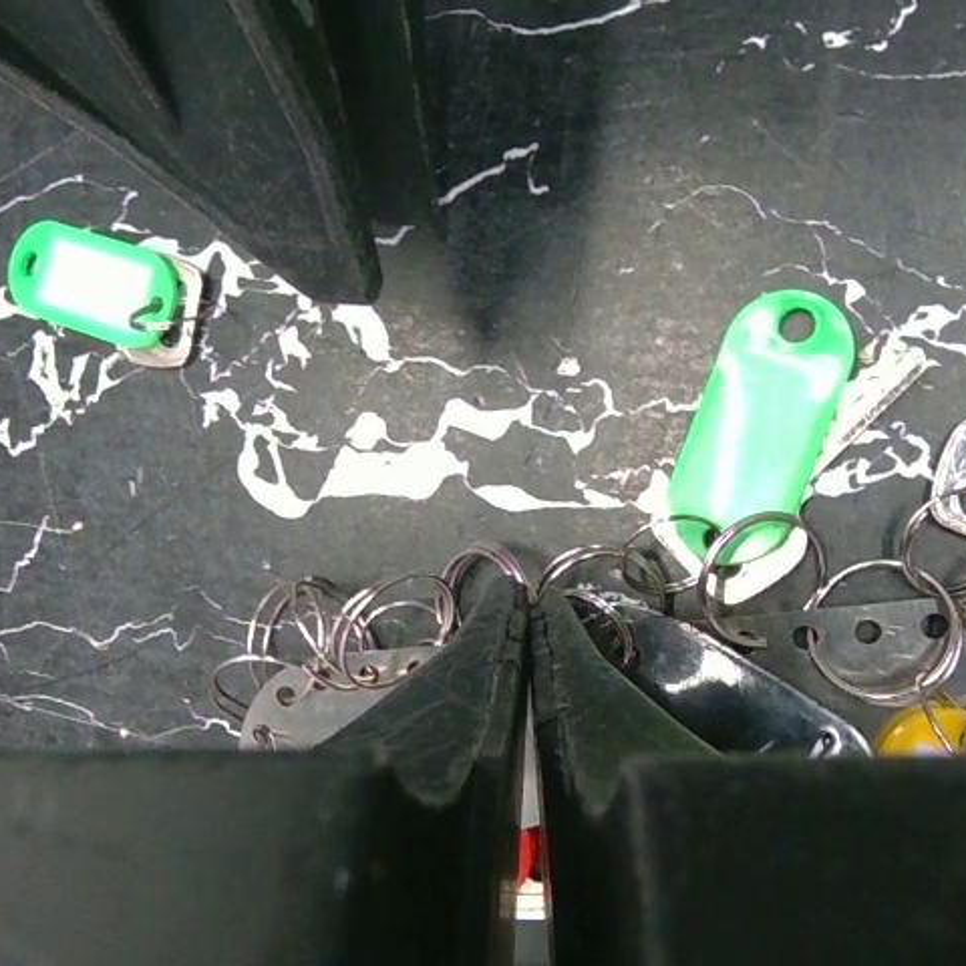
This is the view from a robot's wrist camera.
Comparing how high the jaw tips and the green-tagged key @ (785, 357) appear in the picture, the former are lower.
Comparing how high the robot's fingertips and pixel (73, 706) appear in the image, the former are higher.
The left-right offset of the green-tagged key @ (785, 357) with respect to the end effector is 4 centimetres right.
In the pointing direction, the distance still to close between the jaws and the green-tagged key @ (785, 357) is 3 centimetres.
